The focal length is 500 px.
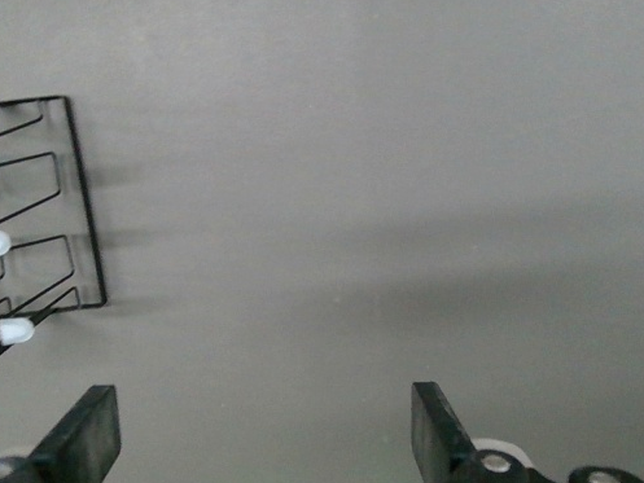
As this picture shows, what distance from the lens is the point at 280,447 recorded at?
592 millimetres

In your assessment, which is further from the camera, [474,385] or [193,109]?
[474,385]

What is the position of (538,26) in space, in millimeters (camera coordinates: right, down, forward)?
(209, -208, 487)

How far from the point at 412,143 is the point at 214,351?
0.311 m

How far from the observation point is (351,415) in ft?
1.920

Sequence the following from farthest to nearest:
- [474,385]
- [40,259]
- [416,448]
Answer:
[474,385]
[40,259]
[416,448]

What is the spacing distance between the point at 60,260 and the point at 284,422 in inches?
12.18

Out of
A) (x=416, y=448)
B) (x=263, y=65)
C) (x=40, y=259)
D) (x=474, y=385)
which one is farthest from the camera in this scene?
(x=474, y=385)

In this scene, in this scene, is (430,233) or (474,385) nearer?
(430,233)

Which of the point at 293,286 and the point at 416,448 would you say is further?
the point at 293,286

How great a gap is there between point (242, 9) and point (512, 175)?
0.316 metres

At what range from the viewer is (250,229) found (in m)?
0.526

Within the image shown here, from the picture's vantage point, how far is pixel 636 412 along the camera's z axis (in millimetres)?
596

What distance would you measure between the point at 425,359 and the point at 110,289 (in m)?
0.356

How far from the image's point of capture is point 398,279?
1.792ft

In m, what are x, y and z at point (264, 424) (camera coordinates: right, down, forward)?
(-0.067, 0.212, 0.585)

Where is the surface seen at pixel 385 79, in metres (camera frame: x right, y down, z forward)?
(0.062, -0.160, 0.493)

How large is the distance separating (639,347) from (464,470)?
0.574 metres

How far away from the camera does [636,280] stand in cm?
55.7

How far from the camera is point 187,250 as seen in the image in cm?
52.9

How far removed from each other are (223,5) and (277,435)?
1.543ft

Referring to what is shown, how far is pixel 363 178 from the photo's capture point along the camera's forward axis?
0.517 m

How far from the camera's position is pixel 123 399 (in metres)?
0.571
